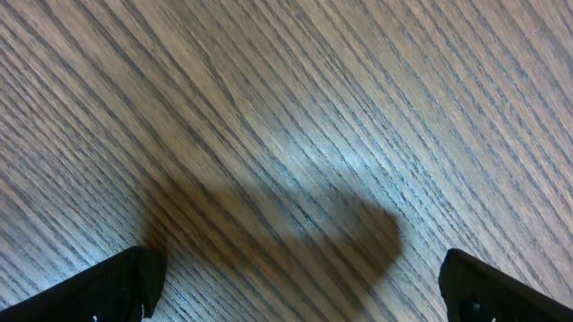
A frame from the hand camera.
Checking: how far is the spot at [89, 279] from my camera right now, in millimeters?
about 69 millimeters

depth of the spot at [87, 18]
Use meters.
about 0.088 meters

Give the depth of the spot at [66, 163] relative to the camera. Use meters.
about 0.090 meters

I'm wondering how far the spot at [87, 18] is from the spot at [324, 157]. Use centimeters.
about 8.7 centimeters

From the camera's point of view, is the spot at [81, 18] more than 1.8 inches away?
yep

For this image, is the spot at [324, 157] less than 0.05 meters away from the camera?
nope

